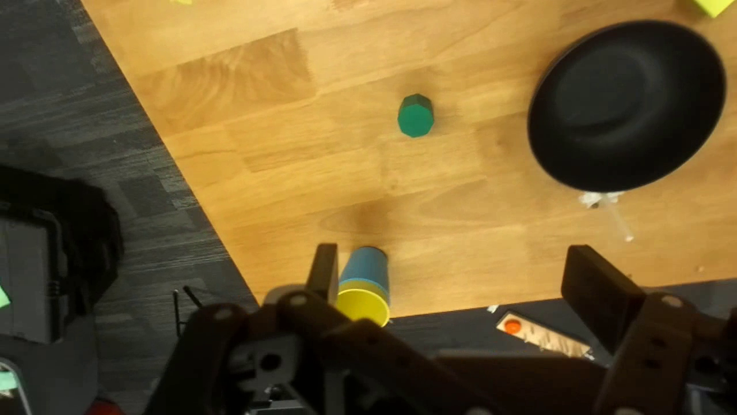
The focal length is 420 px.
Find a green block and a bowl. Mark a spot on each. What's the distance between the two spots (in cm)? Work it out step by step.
Green block: at (414, 117), depth ≈ 45.9 cm
Bowl: at (628, 110), depth ≈ 46.3 cm
Gap across the image ≈ 23.4 cm
Depth gap = 46.3 − 45.9 = 0.4 cm
Distance = √(gap across the image² + depth gap²) = √(23.4² + 0.4²) = 23.4 cm
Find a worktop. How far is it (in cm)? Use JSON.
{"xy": [322, 173], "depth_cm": 56.3}
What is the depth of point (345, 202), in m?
0.583
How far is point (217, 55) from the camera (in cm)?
49.3
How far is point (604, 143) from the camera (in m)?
0.482
